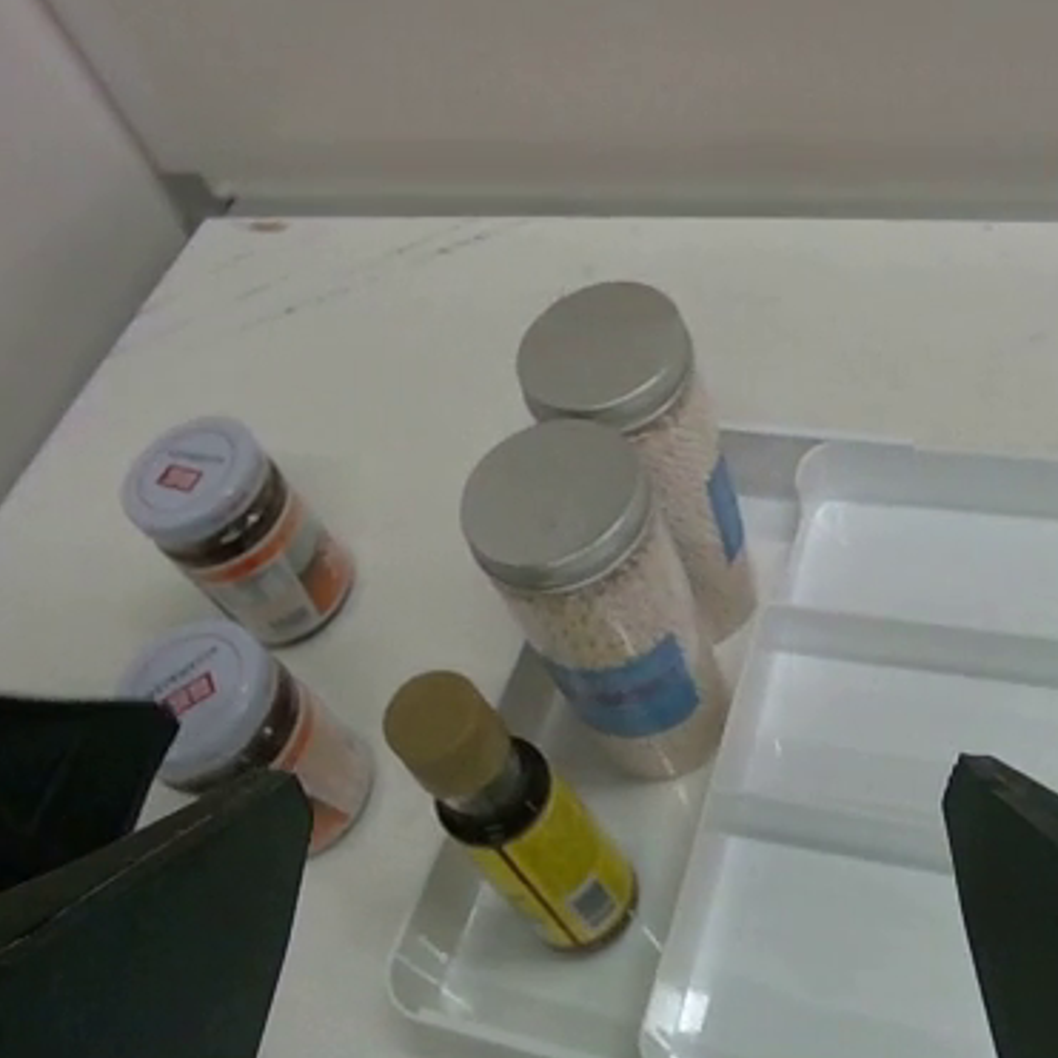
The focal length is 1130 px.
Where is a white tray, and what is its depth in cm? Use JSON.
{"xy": [1050, 617], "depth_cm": 44.4}
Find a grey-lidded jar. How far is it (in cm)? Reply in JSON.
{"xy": [608, 355], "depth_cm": 36.2}
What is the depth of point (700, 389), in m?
0.38
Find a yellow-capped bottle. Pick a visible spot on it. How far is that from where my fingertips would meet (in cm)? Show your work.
Where the fingertips would meet: at (623, 788), depth: about 14.9 cm
Yellow-capped bottle: at (537, 845), depth: about 34.3 cm
Forward = object depth - fingertip depth = 34.3 - 14.9 = 19.4 cm
Right of the fingertips: about -3.3 cm
Down from the fingertips: about 4.3 cm
Straight-line distance = sqrt(forward^2 + right^2 + down^2) = sqrt(19.4^2 + (-3.3)^2 + 4.3^2) = 20.1 cm
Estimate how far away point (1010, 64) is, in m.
0.53
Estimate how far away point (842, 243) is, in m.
0.59
